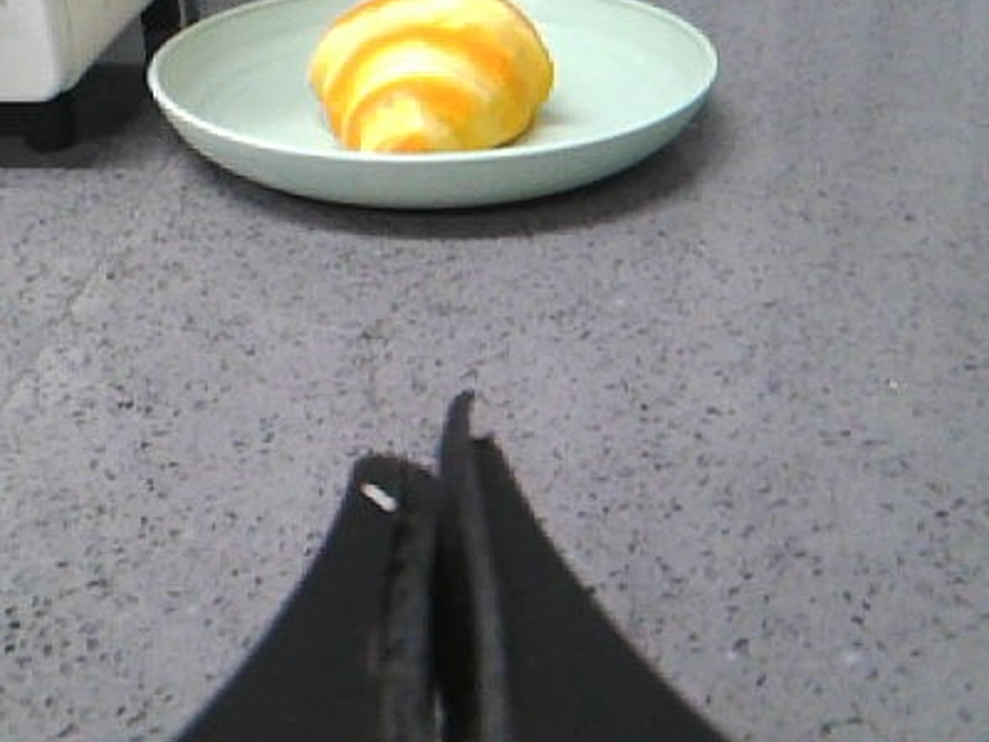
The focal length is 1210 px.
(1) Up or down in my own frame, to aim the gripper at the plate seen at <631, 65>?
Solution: down
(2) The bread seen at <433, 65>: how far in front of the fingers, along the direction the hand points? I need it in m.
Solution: 0.277 m
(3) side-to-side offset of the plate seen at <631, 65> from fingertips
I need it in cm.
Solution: 7.8 cm to the right
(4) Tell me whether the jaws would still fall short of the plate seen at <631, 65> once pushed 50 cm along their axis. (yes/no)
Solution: no
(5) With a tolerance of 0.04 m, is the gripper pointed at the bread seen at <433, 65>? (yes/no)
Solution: yes
